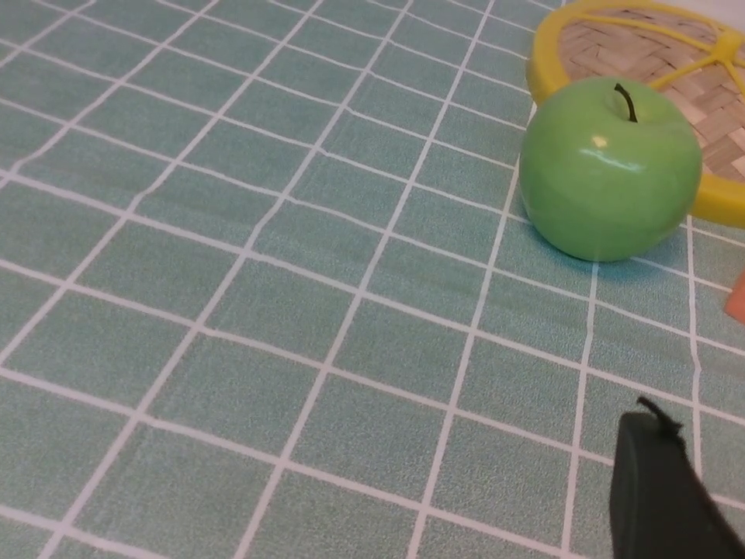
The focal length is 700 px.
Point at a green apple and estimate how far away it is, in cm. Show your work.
Position in the image: (609, 173)
Opposite edges: (521, 155), (698, 185)
Span in pixels = sqrt((698 - 521)^2 + (185 - 155)^2) = 180 px
Actual span ≈ 7.7 cm
Distance from the camera = focal length * actual span / span in pixels = 700 * 7.7 / 180 = 29.9 cm
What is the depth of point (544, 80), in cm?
40.4
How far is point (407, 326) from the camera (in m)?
0.276
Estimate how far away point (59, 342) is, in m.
0.234
